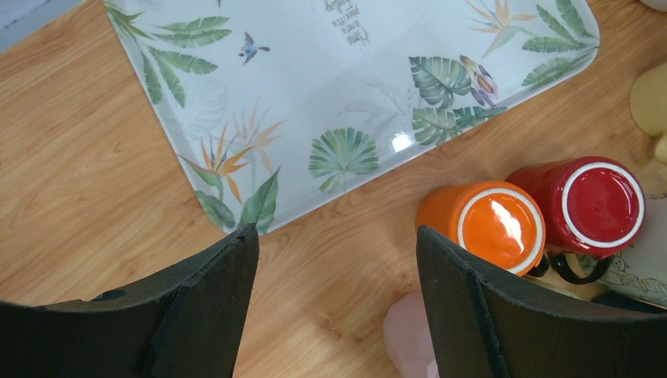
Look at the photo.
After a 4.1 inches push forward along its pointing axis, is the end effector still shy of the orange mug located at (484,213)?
no

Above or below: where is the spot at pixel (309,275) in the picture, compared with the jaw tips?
below

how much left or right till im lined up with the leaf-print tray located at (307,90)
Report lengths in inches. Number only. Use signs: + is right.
-1.3

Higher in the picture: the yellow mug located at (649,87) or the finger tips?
the yellow mug located at (649,87)

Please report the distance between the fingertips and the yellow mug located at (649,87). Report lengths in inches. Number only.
16.5

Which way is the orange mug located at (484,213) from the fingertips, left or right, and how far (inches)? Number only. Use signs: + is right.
4.6

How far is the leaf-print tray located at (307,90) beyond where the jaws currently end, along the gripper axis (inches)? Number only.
8.6

